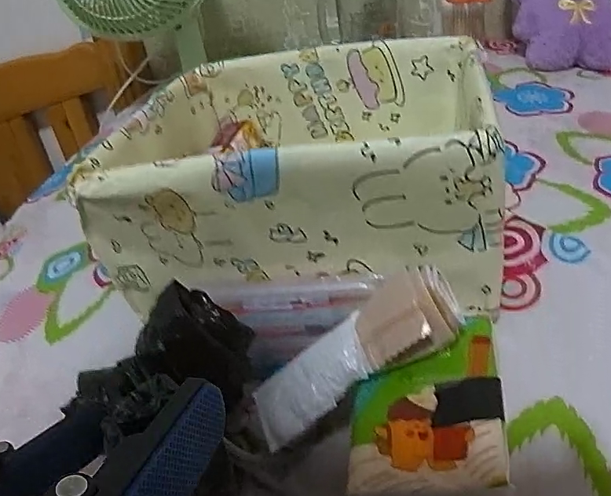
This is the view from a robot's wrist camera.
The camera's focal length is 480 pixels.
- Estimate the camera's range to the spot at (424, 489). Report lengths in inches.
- It's roughly 5.2 inches from the lens.
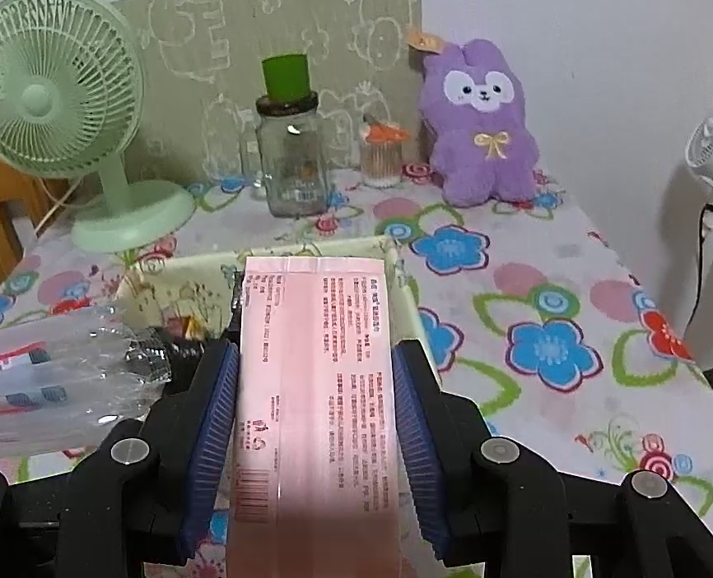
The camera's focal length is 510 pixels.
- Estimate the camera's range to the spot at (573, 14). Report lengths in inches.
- It's roughly 23.4 inches from the lens.
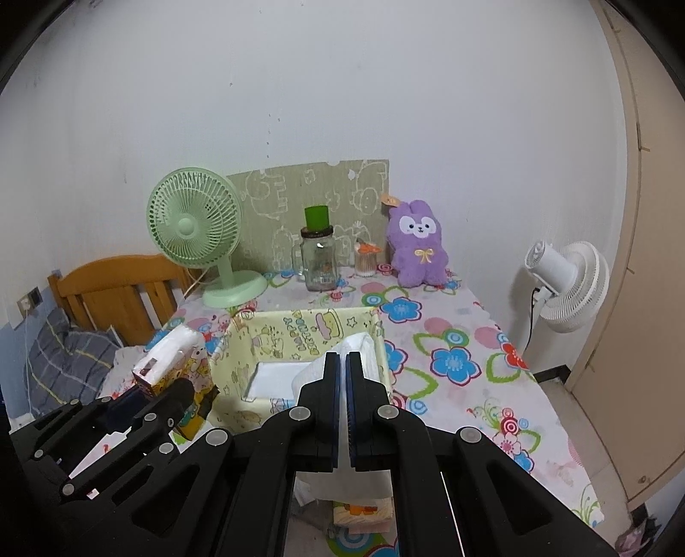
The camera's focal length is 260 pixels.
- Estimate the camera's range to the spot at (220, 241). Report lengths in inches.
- It's roughly 18.4 inches from the lens.
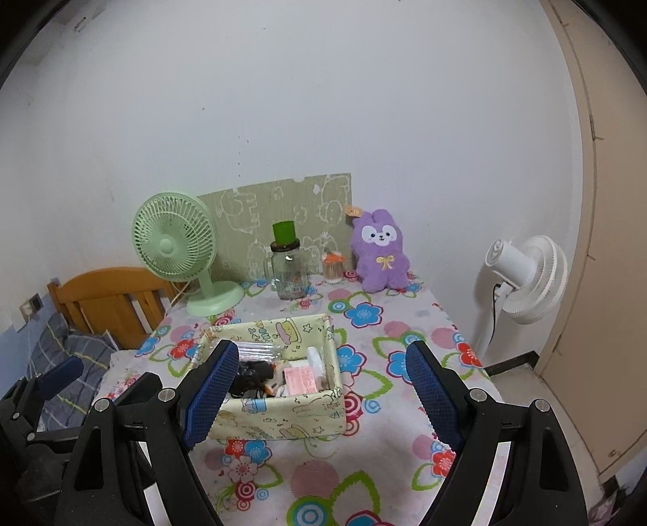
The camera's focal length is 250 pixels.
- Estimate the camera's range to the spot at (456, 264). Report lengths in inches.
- It's roughly 29.4 inches from the lens.
